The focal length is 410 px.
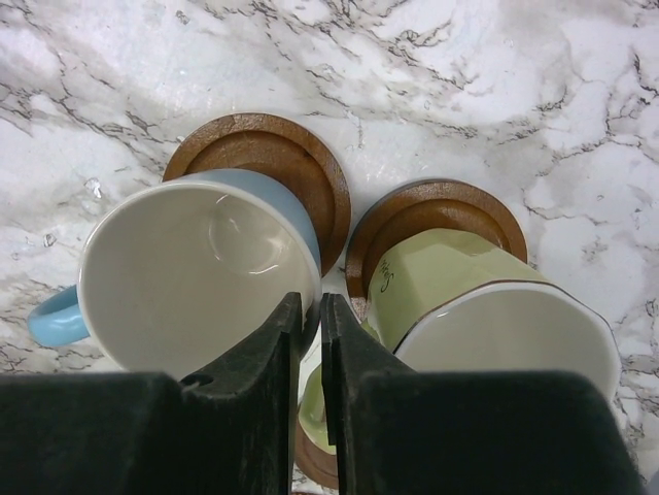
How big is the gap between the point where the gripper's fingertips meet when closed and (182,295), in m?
0.067

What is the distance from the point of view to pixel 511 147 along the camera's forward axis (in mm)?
236

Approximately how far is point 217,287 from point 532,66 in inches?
8.24

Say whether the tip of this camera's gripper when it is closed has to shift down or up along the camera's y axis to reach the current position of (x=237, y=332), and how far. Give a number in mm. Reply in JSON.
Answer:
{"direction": "down", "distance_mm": 19}

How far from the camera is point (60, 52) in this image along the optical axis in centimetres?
21.6

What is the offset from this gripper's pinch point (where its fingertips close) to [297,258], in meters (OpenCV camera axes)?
(-0.012, -0.013, 0.075)

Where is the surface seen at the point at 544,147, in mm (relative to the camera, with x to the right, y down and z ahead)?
(125, -59, 236)

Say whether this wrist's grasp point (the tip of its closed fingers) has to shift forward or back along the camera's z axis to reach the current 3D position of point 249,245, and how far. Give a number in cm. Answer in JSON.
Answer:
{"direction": "forward", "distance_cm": 7.6}

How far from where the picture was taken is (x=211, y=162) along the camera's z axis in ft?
0.738

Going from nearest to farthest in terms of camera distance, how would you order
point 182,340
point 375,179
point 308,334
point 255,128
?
point 308,334, point 182,340, point 255,128, point 375,179

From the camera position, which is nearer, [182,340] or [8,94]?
[182,340]

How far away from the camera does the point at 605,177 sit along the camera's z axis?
0.242 metres

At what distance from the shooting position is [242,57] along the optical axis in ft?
0.719

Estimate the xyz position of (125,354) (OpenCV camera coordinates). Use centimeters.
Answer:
(-7.2, 3.6, 14.0)

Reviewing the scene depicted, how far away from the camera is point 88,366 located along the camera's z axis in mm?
268

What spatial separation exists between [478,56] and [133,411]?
0.801ft

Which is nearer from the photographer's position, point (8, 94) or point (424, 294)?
point (424, 294)

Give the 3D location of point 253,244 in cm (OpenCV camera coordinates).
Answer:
(-4.3, -0.2, 22.6)

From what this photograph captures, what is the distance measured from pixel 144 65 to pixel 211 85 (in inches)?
1.47

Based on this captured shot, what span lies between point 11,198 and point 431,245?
24.2cm

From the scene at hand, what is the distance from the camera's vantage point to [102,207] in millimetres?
240

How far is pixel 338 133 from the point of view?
0.759 ft

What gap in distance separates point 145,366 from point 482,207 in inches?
7.41

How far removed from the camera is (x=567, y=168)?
0.787 feet

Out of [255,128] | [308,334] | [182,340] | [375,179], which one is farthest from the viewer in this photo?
[375,179]

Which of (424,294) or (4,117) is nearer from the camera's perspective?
(424,294)

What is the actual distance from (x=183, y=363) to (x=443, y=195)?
0.160 meters
